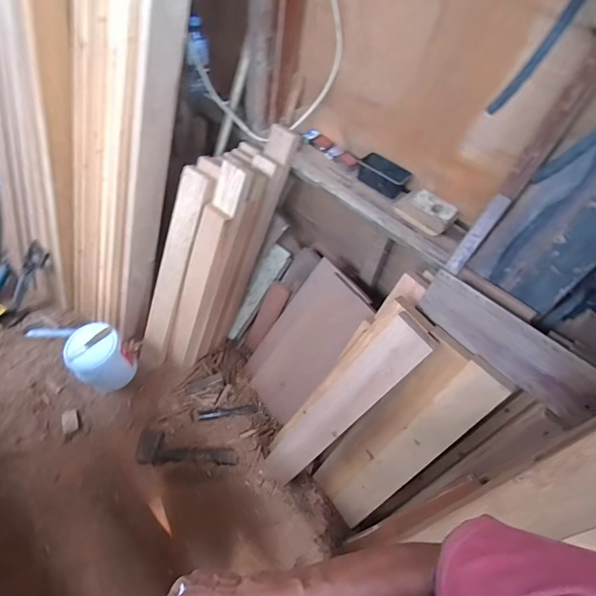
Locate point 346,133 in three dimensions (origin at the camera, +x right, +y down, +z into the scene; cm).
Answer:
(14.3, -48.8, 117.1)

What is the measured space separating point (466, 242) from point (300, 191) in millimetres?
698

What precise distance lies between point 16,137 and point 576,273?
159.7 centimetres

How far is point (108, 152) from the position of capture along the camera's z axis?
44.39 inches

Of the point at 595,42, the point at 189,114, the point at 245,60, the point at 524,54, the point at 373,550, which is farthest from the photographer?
the point at 189,114

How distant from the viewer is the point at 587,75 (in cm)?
64.2

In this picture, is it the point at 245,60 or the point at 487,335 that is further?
the point at 245,60

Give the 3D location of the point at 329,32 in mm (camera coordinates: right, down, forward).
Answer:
(82, -698, 1033)

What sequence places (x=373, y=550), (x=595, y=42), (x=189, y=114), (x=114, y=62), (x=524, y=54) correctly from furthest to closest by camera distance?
(x=189, y=114) → (x=114, y=62) → (x=524, y=54) → (x=595, y=42) → (x=373, y=550)

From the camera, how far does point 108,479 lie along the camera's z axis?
48.70 inches

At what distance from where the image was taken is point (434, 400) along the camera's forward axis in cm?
95.1

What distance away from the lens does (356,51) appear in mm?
1022

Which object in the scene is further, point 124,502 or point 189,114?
point 189,114

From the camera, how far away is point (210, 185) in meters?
1.14

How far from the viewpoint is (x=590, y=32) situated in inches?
24.57

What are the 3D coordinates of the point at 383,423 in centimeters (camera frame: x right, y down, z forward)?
(22.9, 33.9, 106.2)

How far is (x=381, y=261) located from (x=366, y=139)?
14.63 inches

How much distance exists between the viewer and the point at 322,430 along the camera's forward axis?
1107 millimetres

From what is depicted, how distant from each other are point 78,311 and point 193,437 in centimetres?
70.9

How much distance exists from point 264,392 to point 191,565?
1.870 ft

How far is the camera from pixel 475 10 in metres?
0.79

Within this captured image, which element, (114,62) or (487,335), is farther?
(114,62)

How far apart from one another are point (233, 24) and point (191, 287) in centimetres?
86.1
